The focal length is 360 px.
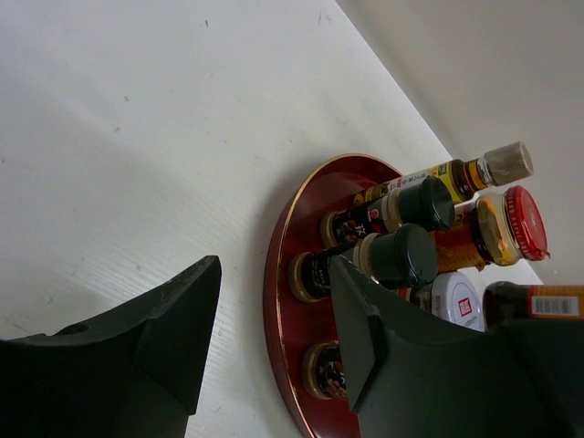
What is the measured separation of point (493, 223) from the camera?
0.944 feet

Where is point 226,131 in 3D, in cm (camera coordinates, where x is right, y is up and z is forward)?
(-4.6, 7.2, 27.8)

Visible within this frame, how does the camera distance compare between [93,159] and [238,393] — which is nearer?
[93,159]

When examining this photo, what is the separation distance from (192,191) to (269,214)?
0.068m

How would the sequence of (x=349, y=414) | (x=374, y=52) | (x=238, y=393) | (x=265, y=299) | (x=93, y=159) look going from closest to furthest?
(x=93, y=159) → (x=238, y=393) → (x=265, y=299) → (x=349, y=414) → (x=374, y=52)

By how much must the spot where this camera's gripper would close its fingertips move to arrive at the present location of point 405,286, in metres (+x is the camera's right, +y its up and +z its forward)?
(0.077, -0.021, 0.063)

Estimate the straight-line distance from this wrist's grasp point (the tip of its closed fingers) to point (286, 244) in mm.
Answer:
135

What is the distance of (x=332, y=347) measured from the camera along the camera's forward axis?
10.33 inches

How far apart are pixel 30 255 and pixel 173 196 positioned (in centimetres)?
8.7

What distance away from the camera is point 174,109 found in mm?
251

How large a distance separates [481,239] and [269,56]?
25.3 cm

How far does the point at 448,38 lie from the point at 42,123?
1.618 feet

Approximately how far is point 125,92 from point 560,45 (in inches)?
20.09

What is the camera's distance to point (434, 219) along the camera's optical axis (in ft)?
0.801

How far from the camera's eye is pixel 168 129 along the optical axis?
244 mm

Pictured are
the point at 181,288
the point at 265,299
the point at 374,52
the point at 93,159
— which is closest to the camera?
the point at 181,288

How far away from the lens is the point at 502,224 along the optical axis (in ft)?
0.929

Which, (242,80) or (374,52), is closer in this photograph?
(242,80)

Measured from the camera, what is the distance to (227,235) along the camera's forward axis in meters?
0.255

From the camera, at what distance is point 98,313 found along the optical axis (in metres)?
0.187

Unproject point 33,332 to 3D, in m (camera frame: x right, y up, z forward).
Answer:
(-0.120, -0.052, 0.167)

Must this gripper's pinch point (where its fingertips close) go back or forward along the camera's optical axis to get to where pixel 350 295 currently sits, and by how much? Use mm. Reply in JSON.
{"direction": "back", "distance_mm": 46}

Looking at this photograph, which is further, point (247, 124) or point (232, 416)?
point (247, 124)

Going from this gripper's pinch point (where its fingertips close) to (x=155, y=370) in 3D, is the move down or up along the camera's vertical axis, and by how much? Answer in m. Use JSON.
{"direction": "down", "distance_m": 0.017}

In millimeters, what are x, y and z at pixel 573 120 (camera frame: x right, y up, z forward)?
(412, 148, 503)

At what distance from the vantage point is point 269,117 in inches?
12.43

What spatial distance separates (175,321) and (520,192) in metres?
0.303
